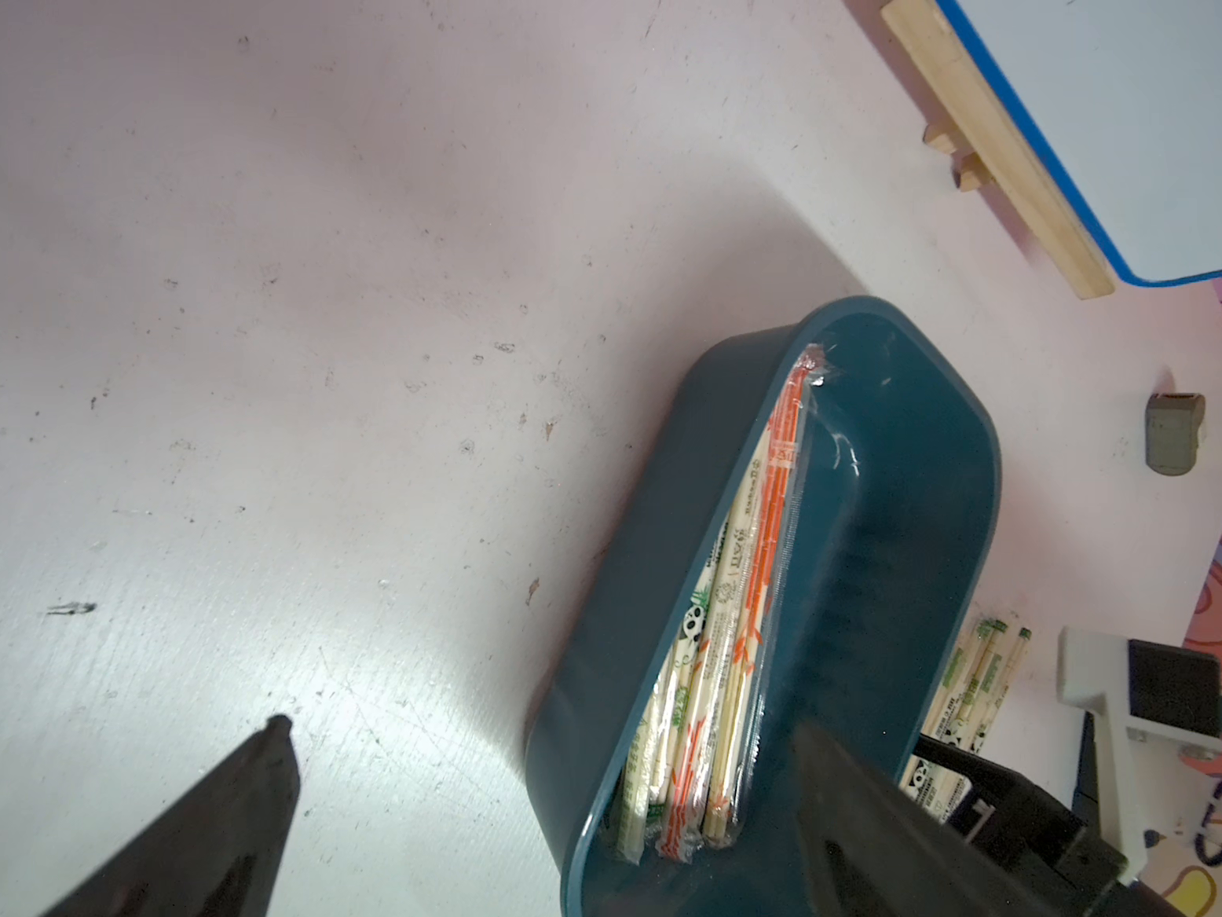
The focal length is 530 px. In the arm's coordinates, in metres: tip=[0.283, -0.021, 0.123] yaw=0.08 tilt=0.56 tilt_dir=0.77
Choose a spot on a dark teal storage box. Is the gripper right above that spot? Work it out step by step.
Dark teal storage box: at (905, 466)
Spot straight below the gripper: (407, 578)
Gap right in the image ≈ 0.244 m
Gap up in the image ≈ 0.029 m
Image right, in the arm's axes = (cos(yaw), sin(yaw)) = (cos(0.08), sin(0.08)) = (0.997, 0.080)
Image up, in the arm's axes = (-sin(yaw), cos(yaw)) = (-0.080, 0.997)
Move = gap right * image right + gap up * image up = 0.244 * (0.997, 0.080) + 0.029 * (-0.080, 0.997) = (0.241, 0.048) m
New position = tip + move = (0.283, -0.021) + (0.241, 0.048) = (0.524, 0.027) m
Distance to move = sqrt(0.241^2 + 0.048^2) = 0.246 m
Lined up (within 0.02 m)? 0.246 >= 0.02, so no
